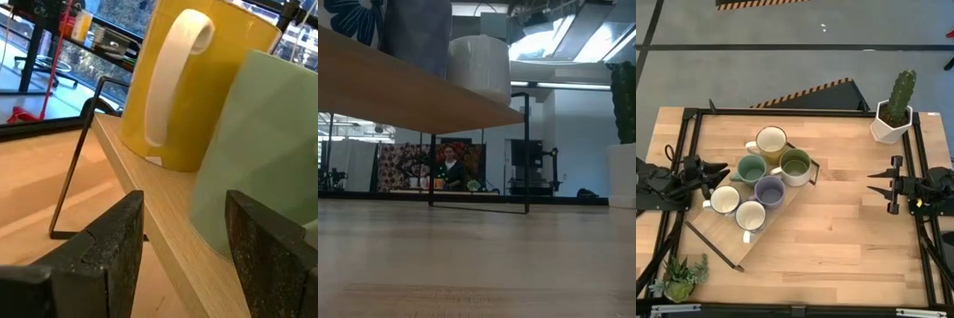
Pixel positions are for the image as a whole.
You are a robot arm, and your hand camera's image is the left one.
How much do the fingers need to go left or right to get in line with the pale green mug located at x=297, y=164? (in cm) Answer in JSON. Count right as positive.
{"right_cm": 5.1}
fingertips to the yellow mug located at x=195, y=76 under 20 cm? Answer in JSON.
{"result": true}
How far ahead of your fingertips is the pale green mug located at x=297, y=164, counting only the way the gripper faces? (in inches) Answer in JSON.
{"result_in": 1.0}
